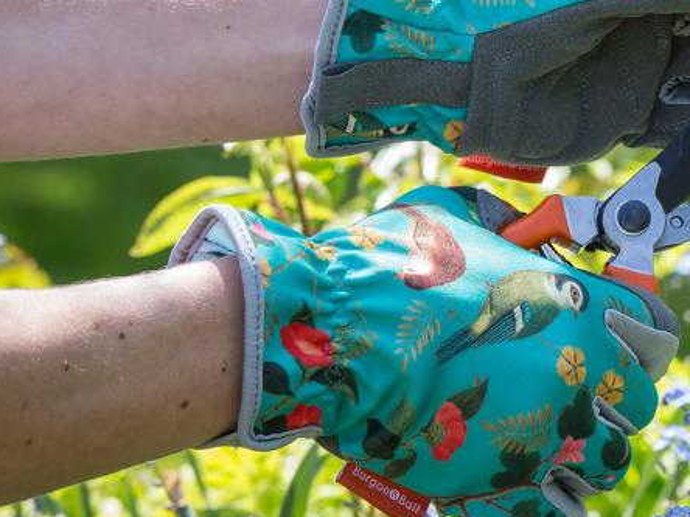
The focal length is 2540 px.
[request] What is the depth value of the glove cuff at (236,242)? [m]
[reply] 0.876 m, roughly.
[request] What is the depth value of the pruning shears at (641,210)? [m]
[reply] 0.931 m, roughly.
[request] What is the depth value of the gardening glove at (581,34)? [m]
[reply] 1.000 m, roughly.
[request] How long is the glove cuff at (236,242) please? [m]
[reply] 0.086 m end to end.
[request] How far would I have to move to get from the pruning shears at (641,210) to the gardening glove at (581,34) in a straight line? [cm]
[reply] Around 9.8 cm.
